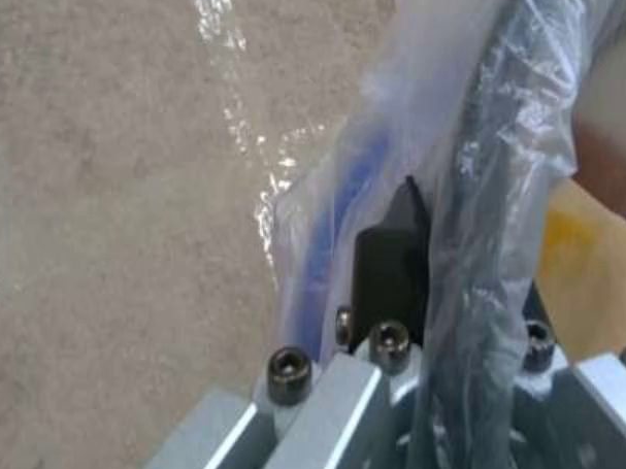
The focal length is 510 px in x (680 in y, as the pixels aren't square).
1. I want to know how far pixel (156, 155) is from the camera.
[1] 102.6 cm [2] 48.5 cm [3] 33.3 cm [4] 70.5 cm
2
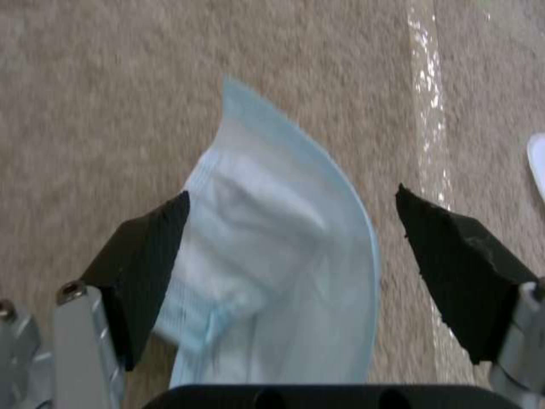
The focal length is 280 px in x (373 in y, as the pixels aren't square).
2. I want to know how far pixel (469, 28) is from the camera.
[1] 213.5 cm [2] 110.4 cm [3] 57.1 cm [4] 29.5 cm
4
